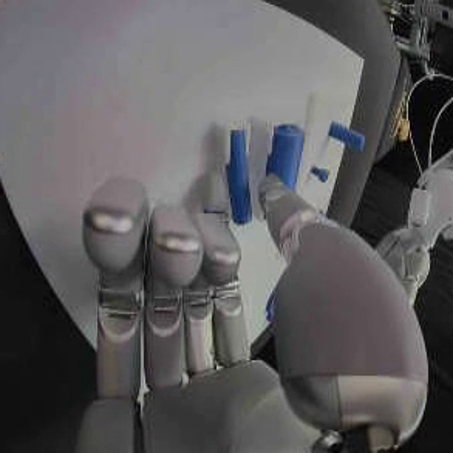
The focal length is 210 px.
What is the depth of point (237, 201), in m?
0.14
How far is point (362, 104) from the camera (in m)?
0.31
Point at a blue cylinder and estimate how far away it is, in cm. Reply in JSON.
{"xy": [288, 139], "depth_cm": 13.6}
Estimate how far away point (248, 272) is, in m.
0.23
